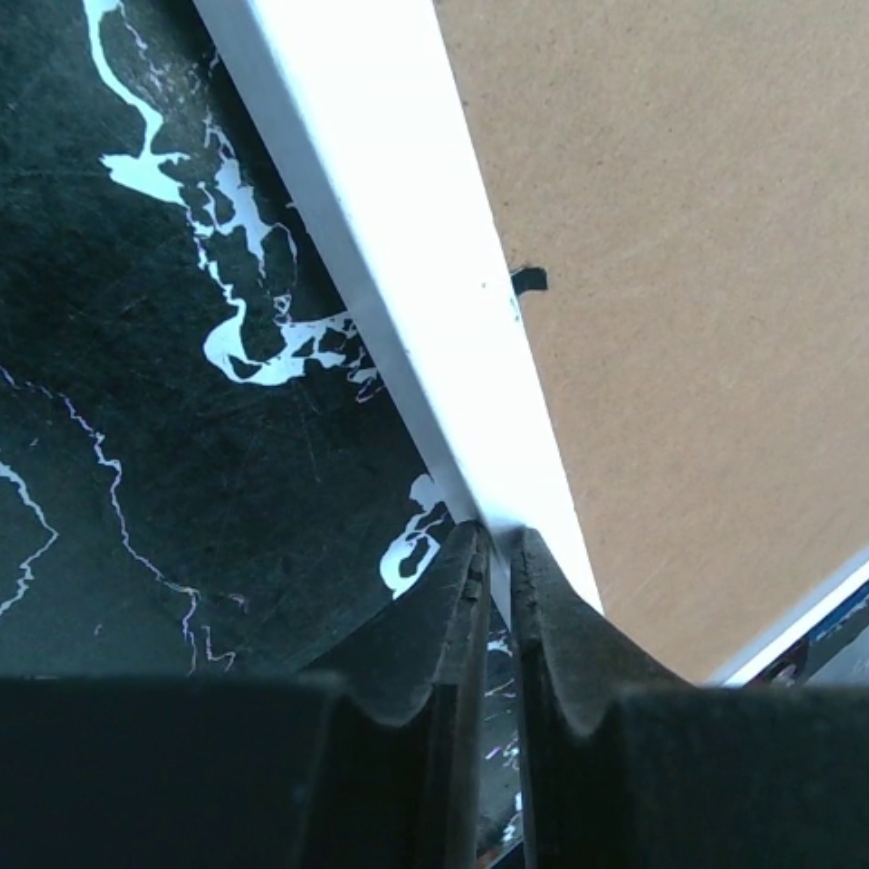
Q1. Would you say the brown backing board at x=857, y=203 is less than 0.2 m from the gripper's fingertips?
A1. Yes.

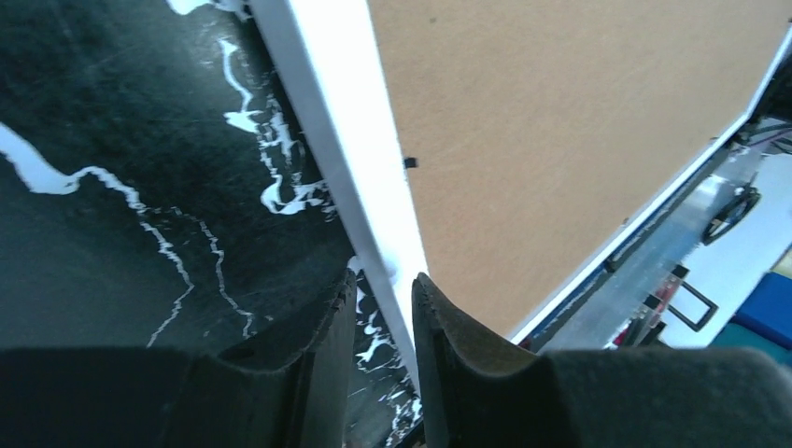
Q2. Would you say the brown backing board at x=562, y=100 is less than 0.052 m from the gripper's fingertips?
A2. No.

